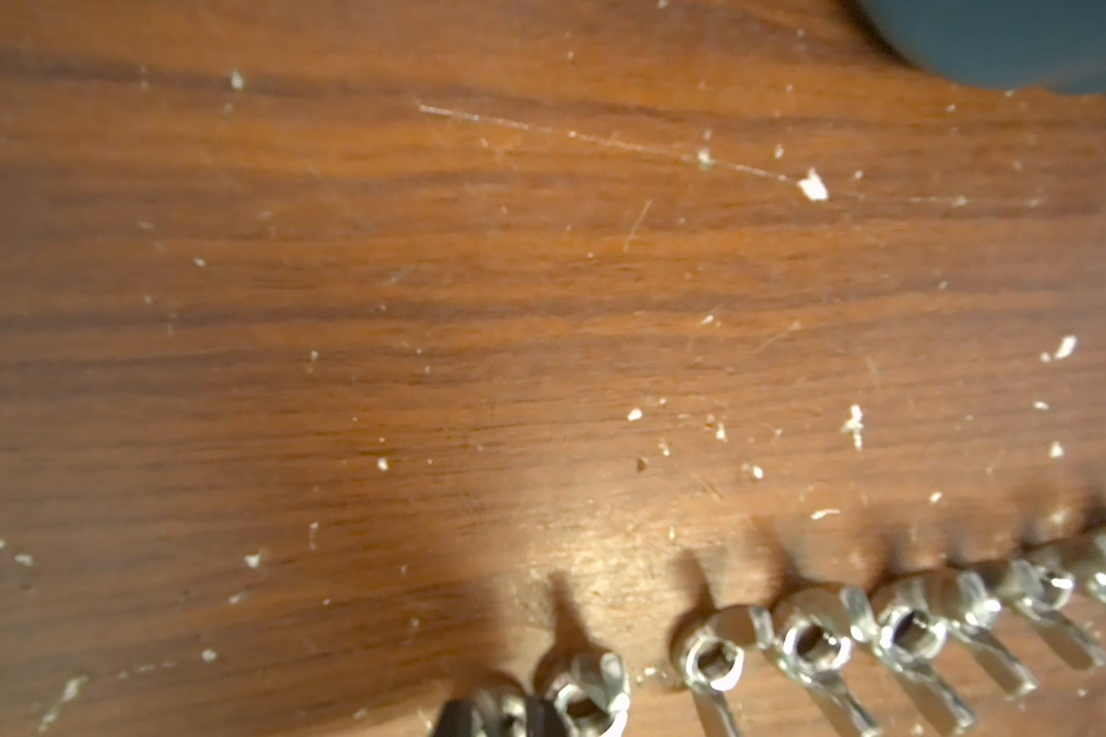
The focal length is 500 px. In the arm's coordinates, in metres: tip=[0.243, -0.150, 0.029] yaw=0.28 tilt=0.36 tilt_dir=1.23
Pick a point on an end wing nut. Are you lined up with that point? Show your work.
End wing nut: at (500, 724)
Spot straight below the gripper: (481, 666)
Gap right in the image ≈ 0.004 m
Gap up in the image ≈ -0.011 m
Image right, in the arm's axes = (cos(yaw), sin(yaw)) = (cos(0.28), sin(0.28)) = (0.961, 0.276)
Image up, in the arm's axes = (-sin(yaw), cos(yaw)) = (-0.276, 0.961)
Move = gap right × image right + gap up × image up = 0.004 × (0.961, 0.276) + (-0.011) × (-0.276, 0.961) = (0.007, -0.009) m
New position = tip + move = (0.243, -0.150) + (0.007, -0.009) = (0.250, -0.159) m
Length of the move = √(0.007² + (-0.009)²) = 0.011 m
Lined up (within 0.02 m)? 0.011 < 0.02, so yes
